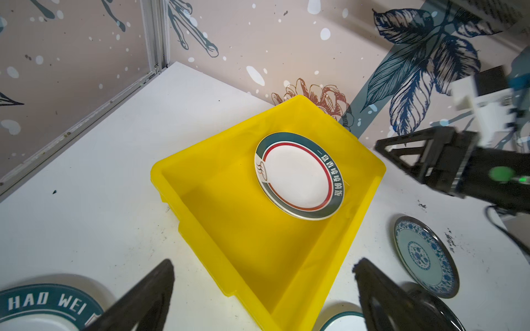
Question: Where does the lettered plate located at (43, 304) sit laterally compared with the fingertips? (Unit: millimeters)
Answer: Left by 232 mm.

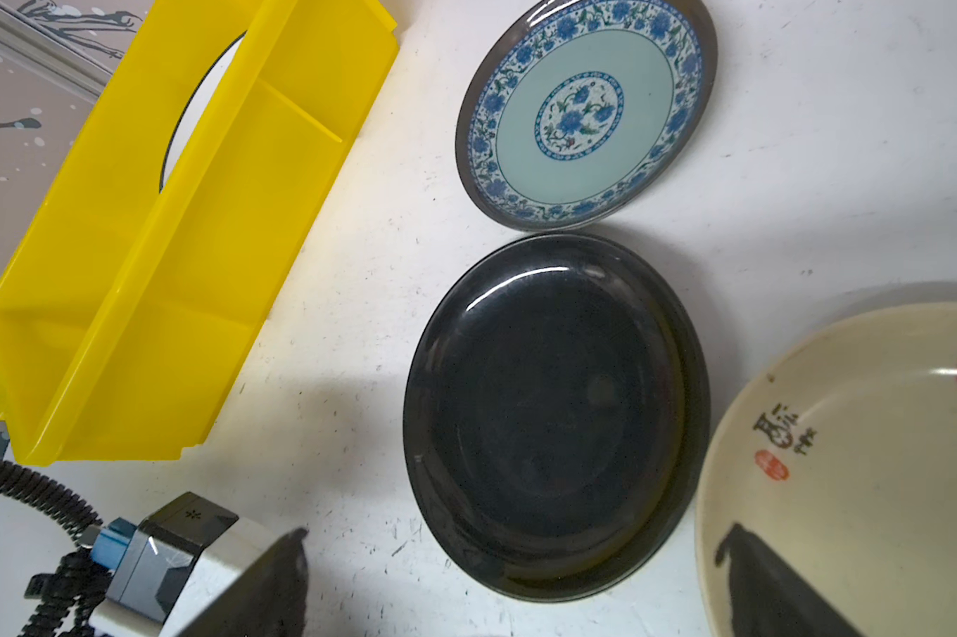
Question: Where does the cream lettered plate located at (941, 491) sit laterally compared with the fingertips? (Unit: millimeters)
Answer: Right by 136 mm.

